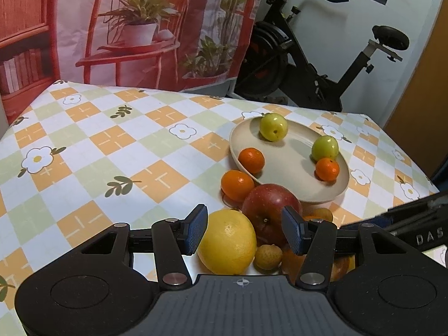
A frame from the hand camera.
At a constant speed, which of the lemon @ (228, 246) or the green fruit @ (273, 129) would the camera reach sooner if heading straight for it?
the lemon
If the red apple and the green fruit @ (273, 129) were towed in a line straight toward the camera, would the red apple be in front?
yes
